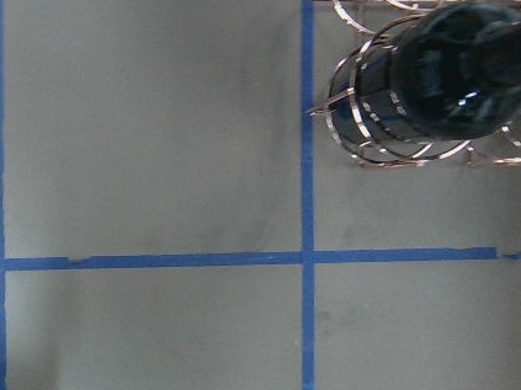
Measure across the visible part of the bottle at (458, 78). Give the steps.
Real size ≈ 6.8 cm
Opposite edges: (454, 4), (462, 139)
Size in pixels = √((462 − 454)² + (139 − 4)²) = 135 px
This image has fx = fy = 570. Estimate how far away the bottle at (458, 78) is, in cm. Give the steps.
Depth = focal length × real size ÷ size in pixels = 570 × 6.8 ÷ 135 = 28.7 cm
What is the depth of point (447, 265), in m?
0.46
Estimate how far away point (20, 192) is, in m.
0.45
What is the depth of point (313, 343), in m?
0.46
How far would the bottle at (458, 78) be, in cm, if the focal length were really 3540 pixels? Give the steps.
Depth = focal length × real size ÷ size in pixels = 3540 × 6.8 ÷ 135 = 178.3 cm
